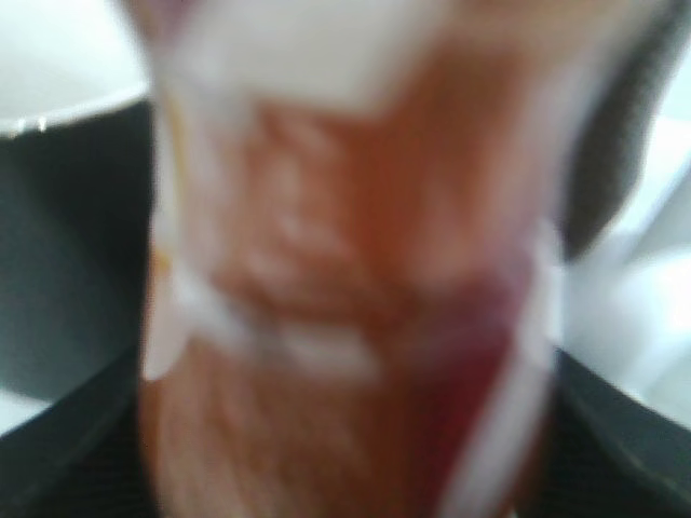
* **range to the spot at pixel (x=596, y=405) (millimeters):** 77
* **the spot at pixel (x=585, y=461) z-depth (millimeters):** 72
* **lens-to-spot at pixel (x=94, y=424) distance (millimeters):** 71
